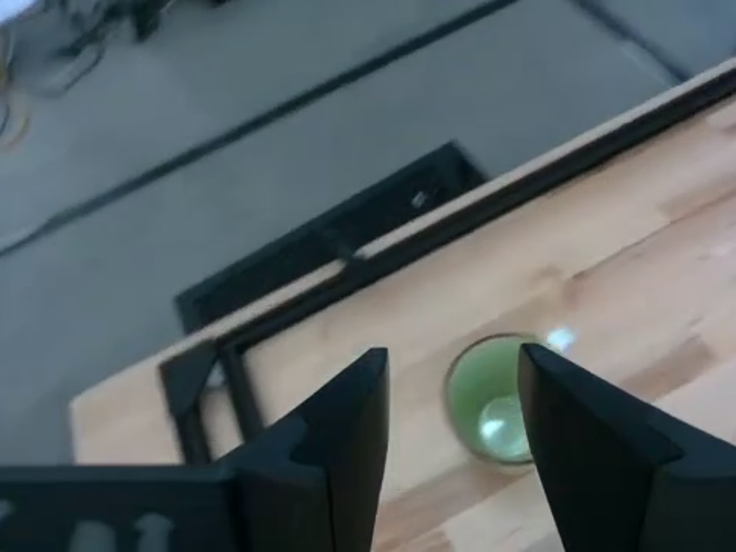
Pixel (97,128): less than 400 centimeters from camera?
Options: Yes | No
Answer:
Yes
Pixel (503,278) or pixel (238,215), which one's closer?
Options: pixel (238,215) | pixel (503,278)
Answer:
pixel (503,278)
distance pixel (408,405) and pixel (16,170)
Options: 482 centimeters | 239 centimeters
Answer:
239 centimeters
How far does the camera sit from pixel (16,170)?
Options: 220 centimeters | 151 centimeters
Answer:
220 centimeters
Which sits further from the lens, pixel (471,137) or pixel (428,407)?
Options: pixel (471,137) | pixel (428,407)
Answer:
pixel (471,137)
